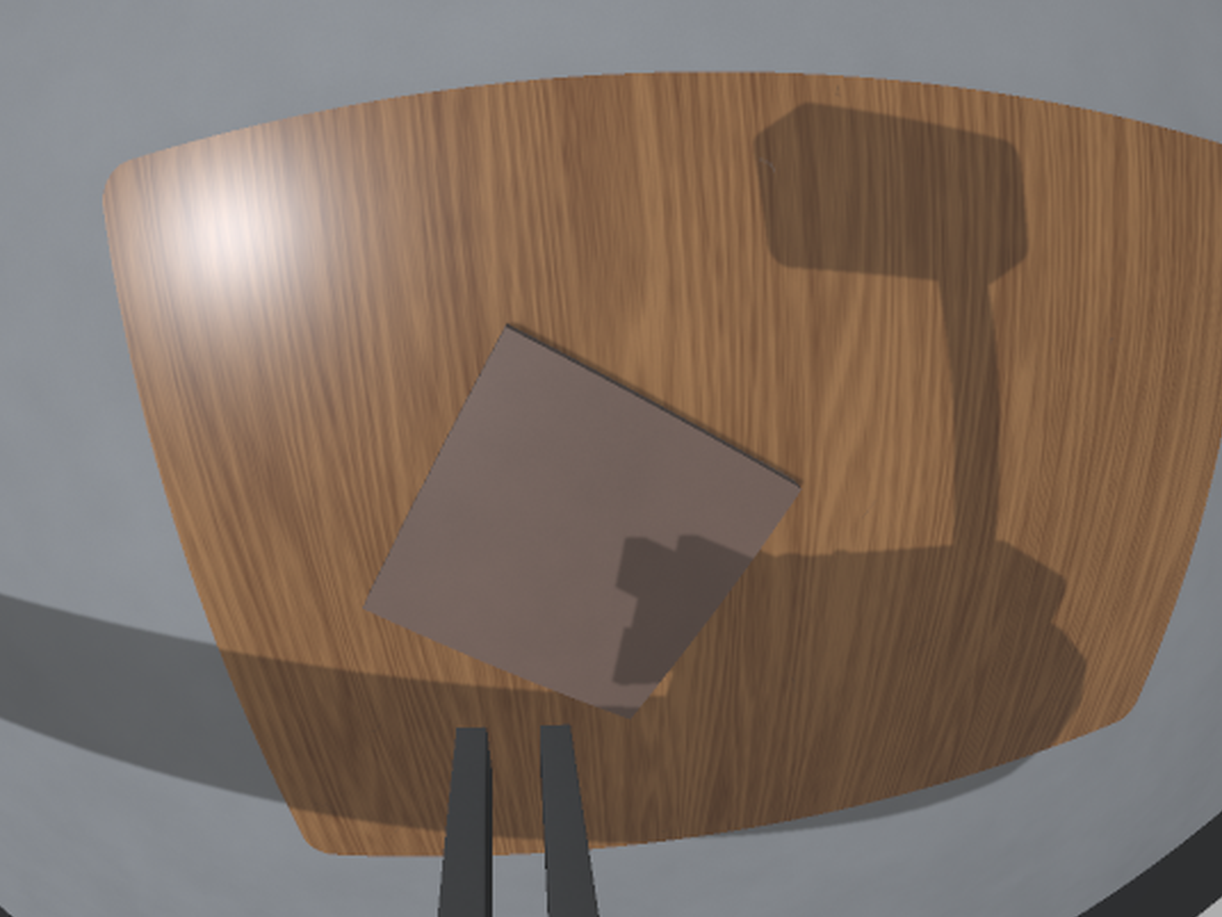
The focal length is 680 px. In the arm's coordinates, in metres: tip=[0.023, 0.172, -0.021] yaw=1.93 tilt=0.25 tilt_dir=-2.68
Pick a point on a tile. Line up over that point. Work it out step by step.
Tile: pixel (575, 530)
Where the gripper would land: (520, 557)
Error right in the picture ~ 0.015 m
Error up in the picture ~ 0.007 m
Picture right, in the arm's axes = (cos(yaw), sin(yaw)) = (cos(1.93), sin(1.93)) = (-0.352, 0.936)
Picture up, in the arm's axes = (-sin(yaw), cos(yaw)) = (-0.936, -0.352)
Move = error right * picture right + error up * picture up = 0.015 * (-0.352, 0.936) + 0.007 * (-0.936, -0.352) = (-0.012, 0.012) m
Target = tip + move = (0.023, 0.172) + (-0.012, 0.012) = (0.011, 0.184) m
Distance to move = sqrt((-0.012)**2 + 0.012**2) = 0.017 m
Lined up before the move (within 0.02 m)? 0.017 < 0.02, so yes
